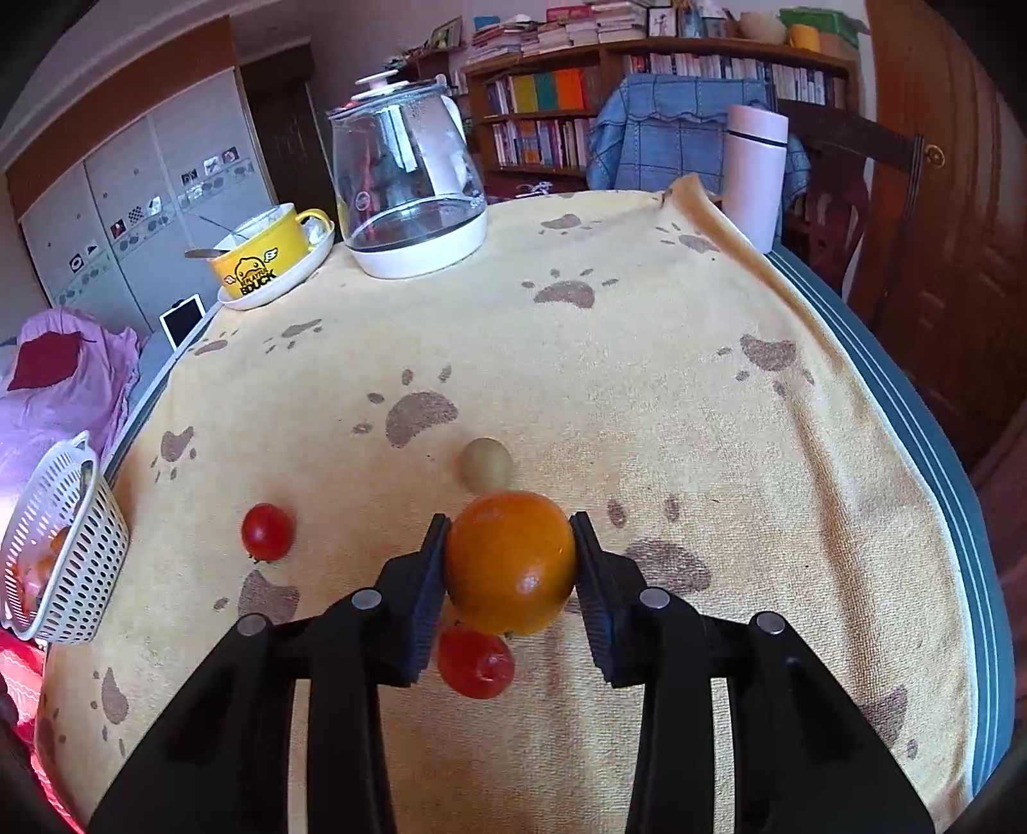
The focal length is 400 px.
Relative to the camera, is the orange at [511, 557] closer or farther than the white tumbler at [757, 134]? Closer.
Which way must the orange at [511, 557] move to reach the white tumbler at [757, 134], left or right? Right.
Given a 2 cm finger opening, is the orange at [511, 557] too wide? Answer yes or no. Yes.
